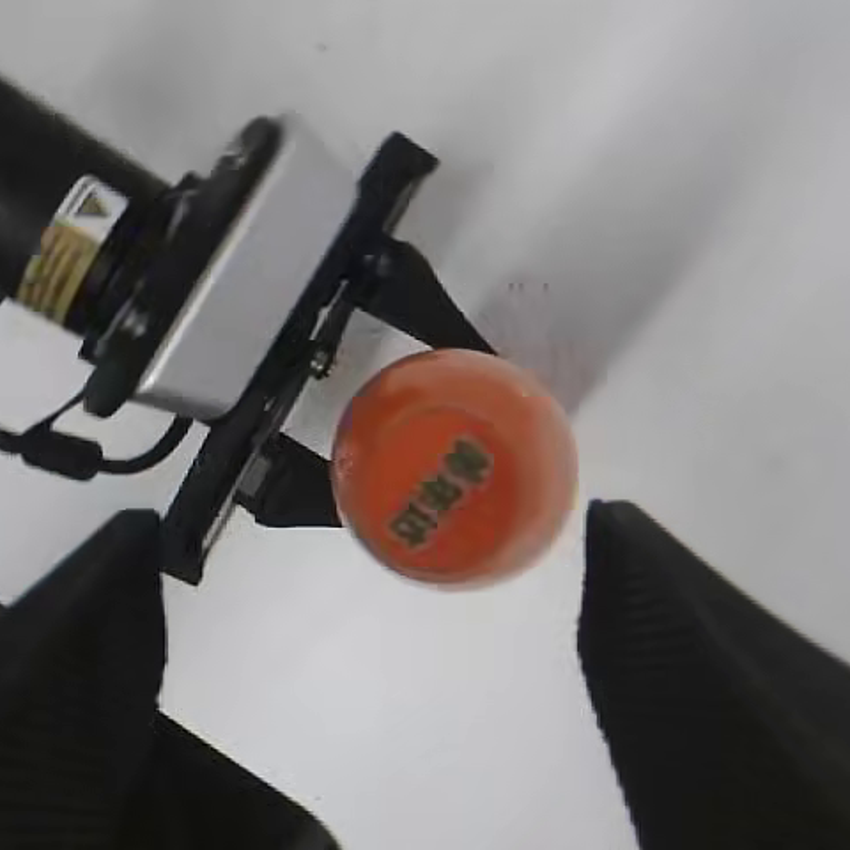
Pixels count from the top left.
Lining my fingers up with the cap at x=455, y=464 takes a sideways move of 0.015 m right.
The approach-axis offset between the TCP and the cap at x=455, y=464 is 0.034 m.
